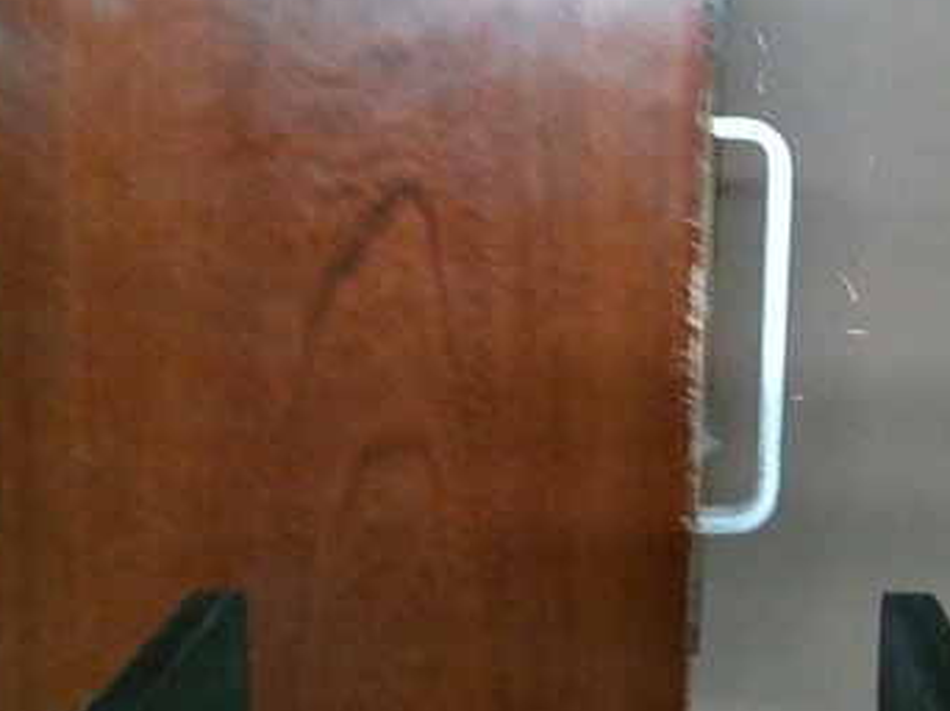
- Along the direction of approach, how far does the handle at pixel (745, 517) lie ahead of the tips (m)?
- 0.259 meters.
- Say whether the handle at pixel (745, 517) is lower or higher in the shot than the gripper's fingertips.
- Higher.
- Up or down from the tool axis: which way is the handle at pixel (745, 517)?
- Down.
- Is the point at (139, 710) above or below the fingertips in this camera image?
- Below.
